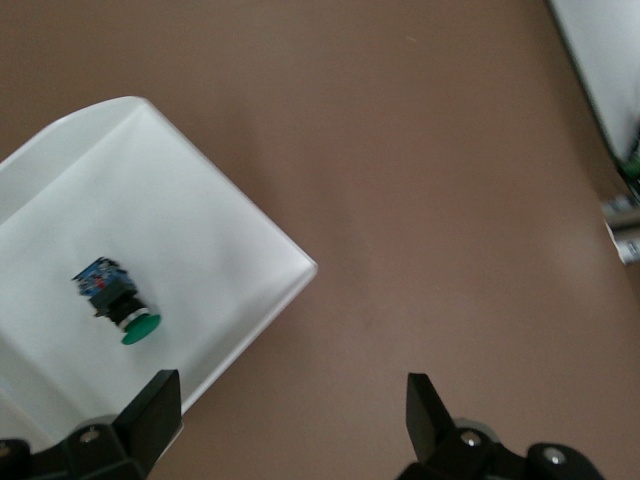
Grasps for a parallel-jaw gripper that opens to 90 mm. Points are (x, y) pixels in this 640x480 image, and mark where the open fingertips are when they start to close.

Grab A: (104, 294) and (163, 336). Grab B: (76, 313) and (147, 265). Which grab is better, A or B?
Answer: B

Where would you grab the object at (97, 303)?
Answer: [[88, 325], [144, 278]]

